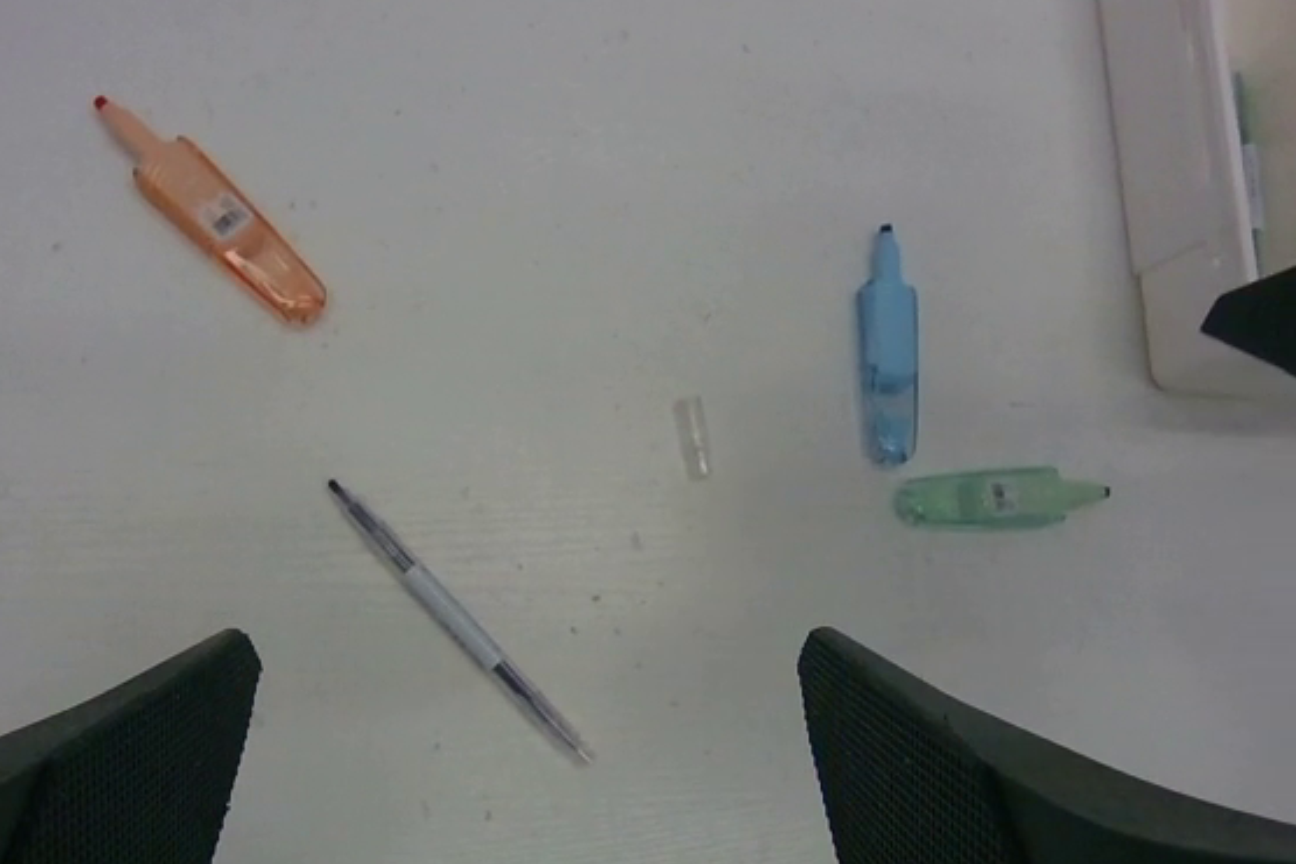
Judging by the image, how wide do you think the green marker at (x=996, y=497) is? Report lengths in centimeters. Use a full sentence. A grasp on the green marker at (x=996, y=497) requires a jaw opening of about 2.6 cm.
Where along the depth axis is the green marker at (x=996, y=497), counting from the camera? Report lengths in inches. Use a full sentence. The distance between the lens and the green marker at (x=996, y=497) is 15.8 in.
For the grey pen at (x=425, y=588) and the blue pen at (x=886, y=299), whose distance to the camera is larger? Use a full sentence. Seen from the camera, of the grey pen at (x=425, y=588) and the blue pen at (x=886, y=299) the further one is the blue pen.
